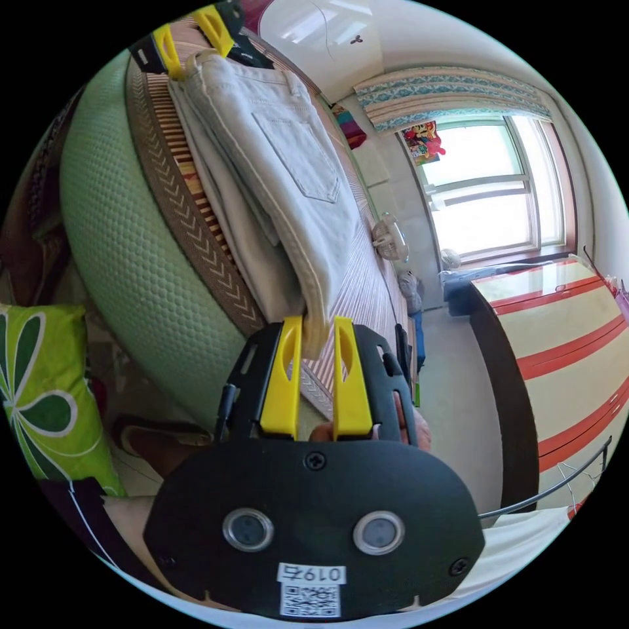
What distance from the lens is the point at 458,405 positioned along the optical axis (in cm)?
179.2

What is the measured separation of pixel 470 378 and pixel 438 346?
752 mm

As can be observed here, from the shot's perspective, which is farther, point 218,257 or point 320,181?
point 320,181

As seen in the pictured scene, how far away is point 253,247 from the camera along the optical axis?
0.736 ft

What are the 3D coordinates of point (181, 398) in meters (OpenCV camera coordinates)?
(-0.208, 0.119, 0.221)

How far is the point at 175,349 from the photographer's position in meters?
0.181

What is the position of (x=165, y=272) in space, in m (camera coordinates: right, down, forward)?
(-0.169, -0.054, 0.159)

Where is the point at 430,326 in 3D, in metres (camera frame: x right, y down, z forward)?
(1.994, 0.106, 2.902)

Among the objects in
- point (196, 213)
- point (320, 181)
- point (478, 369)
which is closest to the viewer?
point (196, 213)

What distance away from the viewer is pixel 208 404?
228 mm

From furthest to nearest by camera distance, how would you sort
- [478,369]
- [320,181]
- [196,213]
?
[478,369] > [320,181] > [196,213]

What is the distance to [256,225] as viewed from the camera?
224 millimetres

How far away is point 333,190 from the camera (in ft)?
1.254

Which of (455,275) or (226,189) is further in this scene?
(455,275)

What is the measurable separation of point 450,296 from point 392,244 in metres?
1.858

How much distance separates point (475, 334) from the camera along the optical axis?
2254mm

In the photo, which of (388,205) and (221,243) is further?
(388,205)

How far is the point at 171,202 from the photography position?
14.9 centimetres

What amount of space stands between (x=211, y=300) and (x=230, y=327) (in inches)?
1.57

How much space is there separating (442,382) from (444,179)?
10.295 feet

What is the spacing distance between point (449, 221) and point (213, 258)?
11.788 ft

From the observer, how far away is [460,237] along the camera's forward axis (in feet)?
8.125

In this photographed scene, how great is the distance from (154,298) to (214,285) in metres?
0.073
